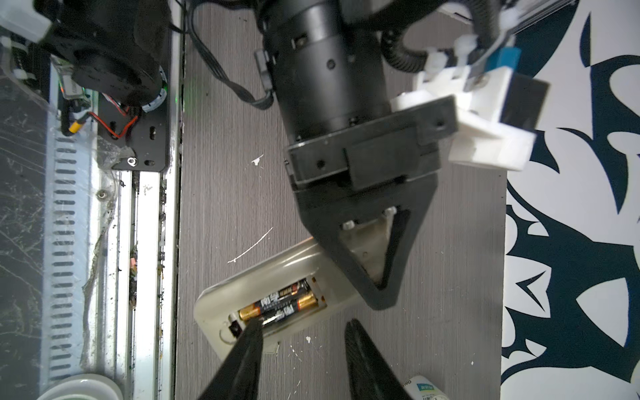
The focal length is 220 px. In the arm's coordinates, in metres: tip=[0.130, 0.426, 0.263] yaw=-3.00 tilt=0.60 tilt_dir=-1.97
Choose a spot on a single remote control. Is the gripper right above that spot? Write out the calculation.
Single remote control: at (277, 274)
Spot straight below the gripper: (279, 295)
Gap right in the image ≈ -0.001 m
Gap up in the image ≈ 0.012 m
Image right, in the arm's axes = (cos(yaw), sin(yaw)) = (cos(-3.00), sin(-3.00)) = (-0.990, -0.141)
Image up, in the arm's axes = (-sin(yaw), cos(yaw)) = (0.141, -0.990)
Move = gap right × image right + gap up × image up = -0.001 × (-0.990, -0.141) + 0.012 × (0.141, -0.990) = (0.003, -0.012) m
Goal = tip + move = (0.130, 0.426) + (0.003, -0.012) = (0.133, 0.414) m
Distance to move = √(0.003² + (-0.012)²) = 0.012 m
Lined up (within 0.02 m)? 0.012 < 0.02, so yes
